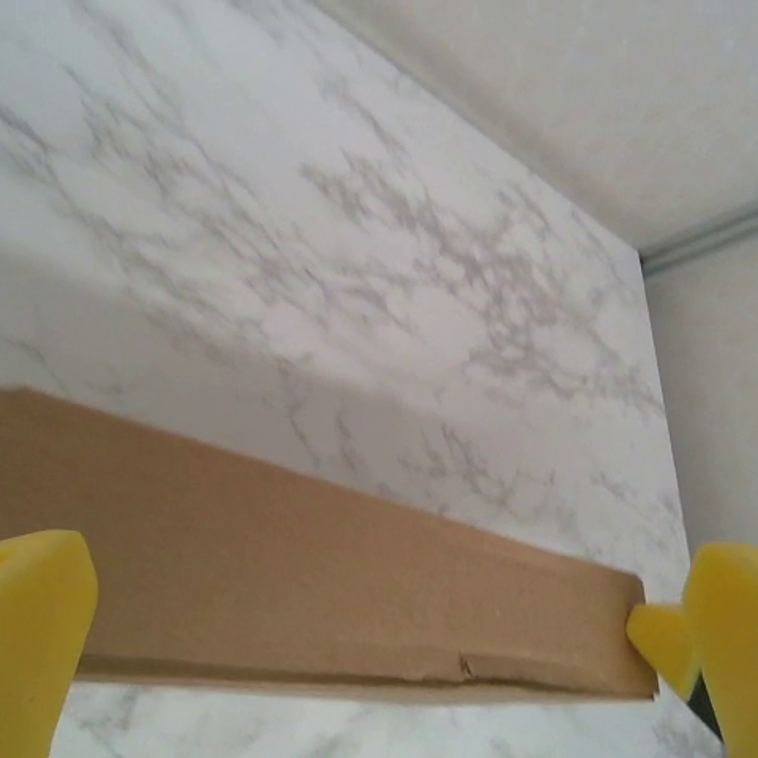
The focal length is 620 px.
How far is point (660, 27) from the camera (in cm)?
54.9
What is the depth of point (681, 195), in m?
0.775
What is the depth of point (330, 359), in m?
0.409
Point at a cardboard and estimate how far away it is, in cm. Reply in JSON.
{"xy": [251, 572], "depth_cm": 15.2}
